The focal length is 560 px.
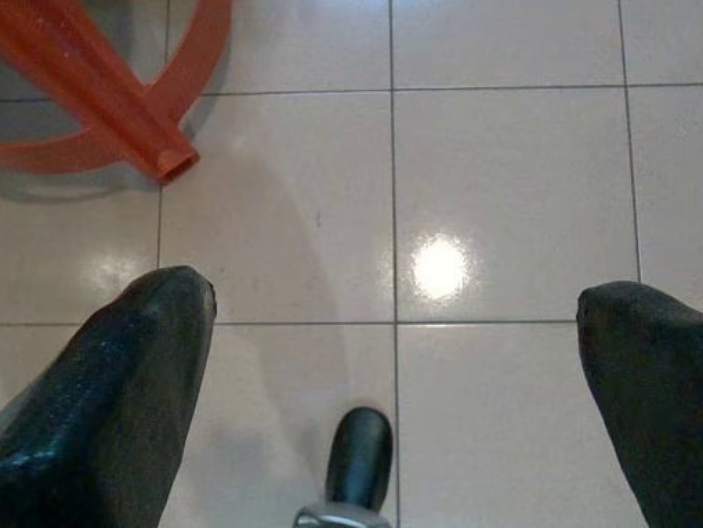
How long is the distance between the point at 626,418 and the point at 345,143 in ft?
2.046

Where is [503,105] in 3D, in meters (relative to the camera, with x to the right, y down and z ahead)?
(0.184, -0.192, 0.681)

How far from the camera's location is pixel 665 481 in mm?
77

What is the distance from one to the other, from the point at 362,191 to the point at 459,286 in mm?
161

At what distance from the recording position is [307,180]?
0.679 m

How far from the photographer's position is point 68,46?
450mm

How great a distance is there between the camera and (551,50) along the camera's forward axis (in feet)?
2.253

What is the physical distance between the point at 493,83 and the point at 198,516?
612mm

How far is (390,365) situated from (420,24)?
16.52 inches

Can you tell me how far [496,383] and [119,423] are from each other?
2.045 ft

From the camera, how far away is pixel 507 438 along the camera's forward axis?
635 millimetres

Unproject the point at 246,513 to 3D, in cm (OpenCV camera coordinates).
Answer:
(-11.8, 27.9, 62.3)

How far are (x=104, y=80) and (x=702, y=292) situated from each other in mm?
673

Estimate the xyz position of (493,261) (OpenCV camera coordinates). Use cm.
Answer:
(16.7, -0.3, 66.2)

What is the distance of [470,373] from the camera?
0.646 metres

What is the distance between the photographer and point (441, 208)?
2.203ft

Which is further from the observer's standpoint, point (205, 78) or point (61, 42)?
point (205, 78)

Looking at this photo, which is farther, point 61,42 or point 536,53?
point 536,53

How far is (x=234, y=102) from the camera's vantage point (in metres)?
0.693

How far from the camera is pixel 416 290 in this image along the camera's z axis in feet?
2.167
